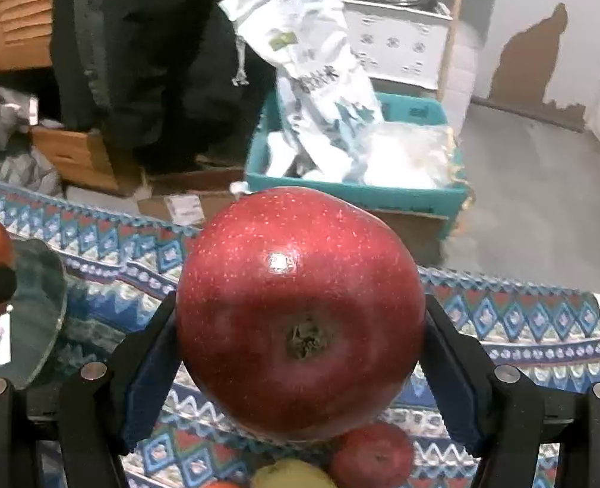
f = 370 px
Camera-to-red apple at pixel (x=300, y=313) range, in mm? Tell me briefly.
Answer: It's roughly 75 millimeters from the lens.
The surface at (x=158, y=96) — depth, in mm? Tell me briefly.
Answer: I'd estimate 597 millimeters.
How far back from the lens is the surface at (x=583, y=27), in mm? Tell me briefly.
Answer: The surface at (x=583, y=27) sits about 1012 millimeters away.
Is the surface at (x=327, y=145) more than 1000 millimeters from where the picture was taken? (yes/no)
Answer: no
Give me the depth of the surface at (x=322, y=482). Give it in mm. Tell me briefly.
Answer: About 233 millimeters.
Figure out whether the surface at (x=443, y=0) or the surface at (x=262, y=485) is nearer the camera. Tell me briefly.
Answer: The surface at (x=262, y=485), I think.
